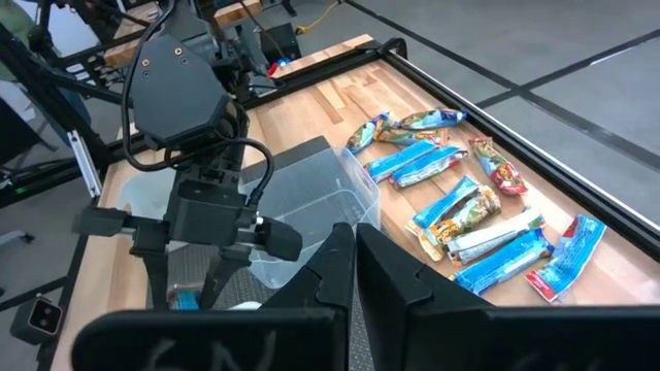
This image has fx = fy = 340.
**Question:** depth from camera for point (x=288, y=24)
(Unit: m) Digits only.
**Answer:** 2.338

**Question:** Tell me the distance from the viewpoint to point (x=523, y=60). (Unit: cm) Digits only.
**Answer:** 228.1

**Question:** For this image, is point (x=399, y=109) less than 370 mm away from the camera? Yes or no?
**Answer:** No.

